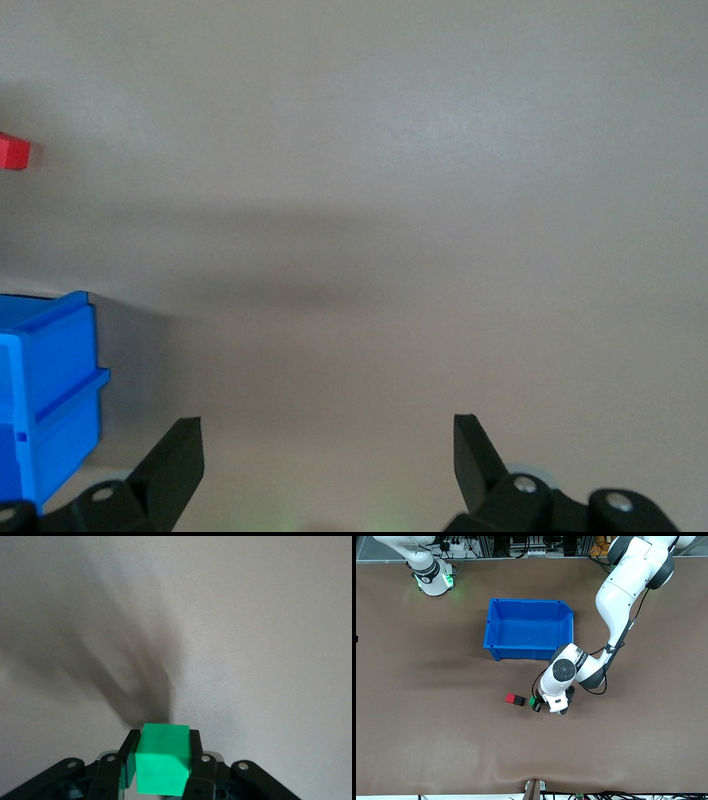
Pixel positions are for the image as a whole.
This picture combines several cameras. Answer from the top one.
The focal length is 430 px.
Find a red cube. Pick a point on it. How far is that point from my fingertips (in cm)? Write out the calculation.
Where the fingertips would meet: at (328, 423), depth ≈ 16.4 cm
Red cube: at (12, 151), depth ≈ 52.4 cm
Forward = object depth − fingertip depth = 52.4 − 16.4 = 36.0 cm
Right of the fingertips ≈ -41.5 cm
Down from the fingertips ≈ -20.4 cm
Distance = √(forward² + right² + down²) = √(36.0² + (-41.5)² + (-20.4)²) = 58.6 cm
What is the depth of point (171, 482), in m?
0.124
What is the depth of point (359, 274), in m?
0.562
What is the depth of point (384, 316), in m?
0.573
